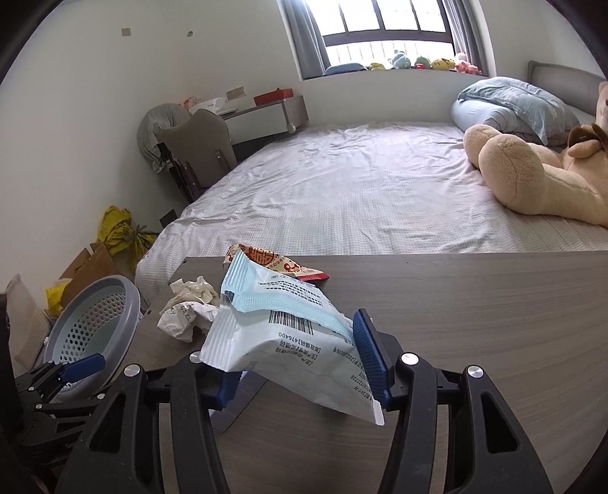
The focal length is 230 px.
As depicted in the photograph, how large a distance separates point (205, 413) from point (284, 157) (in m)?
1.075

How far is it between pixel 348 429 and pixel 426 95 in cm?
175.7

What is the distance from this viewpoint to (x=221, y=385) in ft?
0.220

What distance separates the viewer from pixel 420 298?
199 millimetres

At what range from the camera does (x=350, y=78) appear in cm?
124.2

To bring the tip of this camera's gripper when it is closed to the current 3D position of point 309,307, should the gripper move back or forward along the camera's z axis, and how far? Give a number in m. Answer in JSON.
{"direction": "back", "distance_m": 0.025}

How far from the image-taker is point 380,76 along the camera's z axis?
1.174 m

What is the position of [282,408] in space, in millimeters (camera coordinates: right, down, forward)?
(-16, 118, 151)

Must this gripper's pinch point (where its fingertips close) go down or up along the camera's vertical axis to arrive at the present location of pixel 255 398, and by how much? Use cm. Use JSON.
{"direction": "down", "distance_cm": 8.0}

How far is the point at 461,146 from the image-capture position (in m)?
0.773

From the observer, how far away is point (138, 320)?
26.1 centimetres

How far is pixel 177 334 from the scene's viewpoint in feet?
0.639

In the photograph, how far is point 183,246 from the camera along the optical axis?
1.895ft

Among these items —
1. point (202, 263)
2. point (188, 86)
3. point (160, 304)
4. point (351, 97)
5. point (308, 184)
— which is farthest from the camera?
point (188, 86)

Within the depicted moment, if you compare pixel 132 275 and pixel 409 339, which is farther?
pixel 132 275

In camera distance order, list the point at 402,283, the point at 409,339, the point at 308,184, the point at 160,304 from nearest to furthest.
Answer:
1. the point at 409,339
2. the point at 402,283
3. the point at 160,304
4. the point at 308,184

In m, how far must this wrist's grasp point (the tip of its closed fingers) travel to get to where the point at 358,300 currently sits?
0.102

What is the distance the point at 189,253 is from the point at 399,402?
1.907 feet

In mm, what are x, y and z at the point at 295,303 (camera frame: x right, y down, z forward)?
(-4, 22, 102)

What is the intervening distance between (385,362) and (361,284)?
161mm

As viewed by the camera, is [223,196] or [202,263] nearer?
[202,263]

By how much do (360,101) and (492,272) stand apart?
1.574 metres

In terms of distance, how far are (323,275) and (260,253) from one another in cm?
7.5

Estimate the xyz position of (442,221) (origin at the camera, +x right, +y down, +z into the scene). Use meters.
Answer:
(0.289, -0.069, 0.424)

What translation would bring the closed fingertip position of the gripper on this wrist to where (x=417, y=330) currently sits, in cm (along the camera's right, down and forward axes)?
(9.5, 2.9, 4.6)

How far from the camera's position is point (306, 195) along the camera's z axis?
636 mm

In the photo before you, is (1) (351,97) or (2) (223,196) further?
(1) (351,97)
